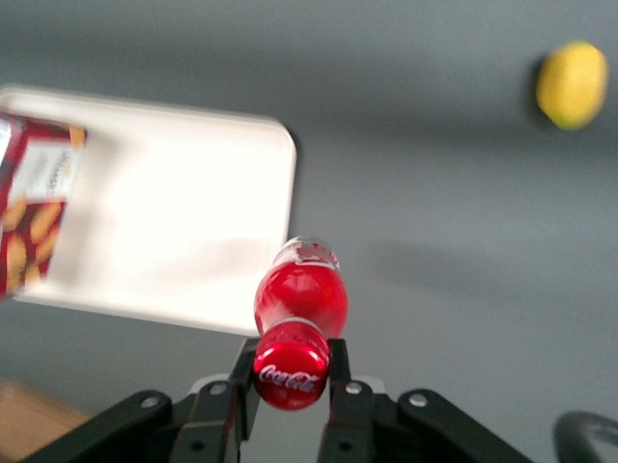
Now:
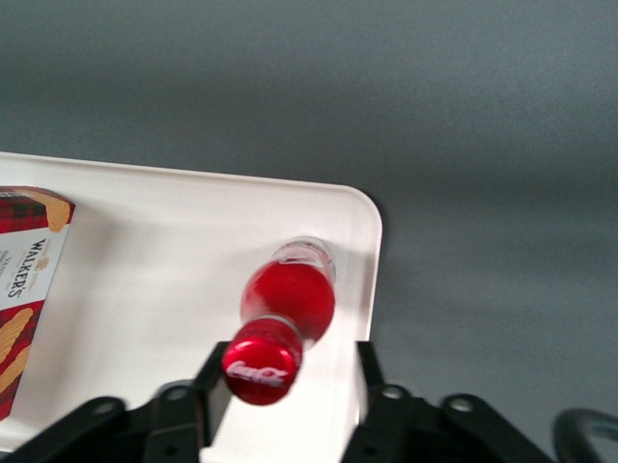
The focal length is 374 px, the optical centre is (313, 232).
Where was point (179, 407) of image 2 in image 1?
on the gripper
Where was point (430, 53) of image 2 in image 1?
[336, 30]
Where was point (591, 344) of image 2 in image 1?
[441, 241]
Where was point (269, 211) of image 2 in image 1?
[223, 141]
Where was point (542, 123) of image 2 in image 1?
[413, 84]
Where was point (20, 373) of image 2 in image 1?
[53, 250]
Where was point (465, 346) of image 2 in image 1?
[356, 240]
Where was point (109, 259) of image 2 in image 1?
[112, 172]
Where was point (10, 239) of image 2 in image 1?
[48, 149]
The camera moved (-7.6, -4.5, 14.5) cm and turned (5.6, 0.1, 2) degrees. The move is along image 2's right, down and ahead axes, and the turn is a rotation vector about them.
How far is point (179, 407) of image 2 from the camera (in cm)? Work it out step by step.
Match in image 1: it moves with the camera, so can't triangulate
Depth by eye: about 10.1 cm
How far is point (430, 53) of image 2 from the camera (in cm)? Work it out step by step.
Match in image 1: (336, 30)
Lens distortion: small
Corrected for the turn = (336, 30) rotated by (-5.6, -0.1, -2) degrees = (328, 74)
Disparity in x = 328 - 430 = -102 px
Pixels from centre = 328 - 313 = 15 px
Depth = (focal length * move right - pixels from centre * move ahead) / disparity = (374 * (-7.6) - 15 * 14.5) / (-102) = (-2842.4 - 217.5) / (-102) = -3059.9 / (-102) = 30.0 cm
